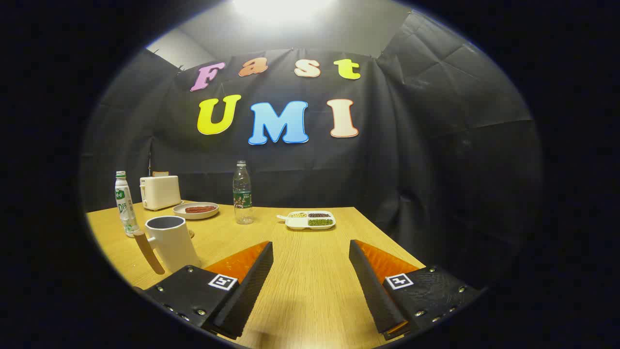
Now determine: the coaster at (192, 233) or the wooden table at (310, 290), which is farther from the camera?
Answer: The coaster
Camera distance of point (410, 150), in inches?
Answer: 29 in
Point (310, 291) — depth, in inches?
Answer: 7 in
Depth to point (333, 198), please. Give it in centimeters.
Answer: 86 cm
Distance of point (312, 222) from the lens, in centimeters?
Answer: 46 cm
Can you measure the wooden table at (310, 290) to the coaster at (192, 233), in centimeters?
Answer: 36 cm
